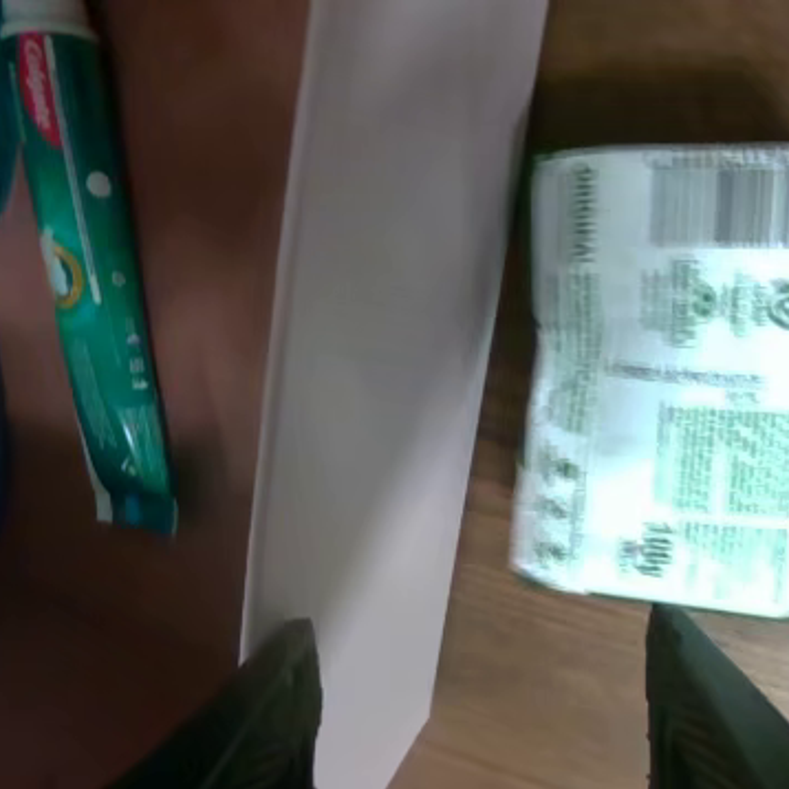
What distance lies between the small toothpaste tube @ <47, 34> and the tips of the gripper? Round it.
17 cm
